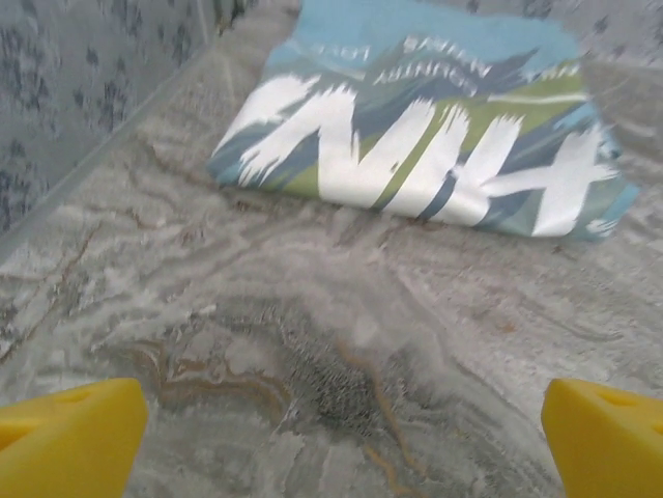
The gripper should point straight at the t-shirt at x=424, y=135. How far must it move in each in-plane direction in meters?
right: 0.045 m, then up: 0.032 m
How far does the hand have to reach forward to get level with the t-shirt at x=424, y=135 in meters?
0.163 m
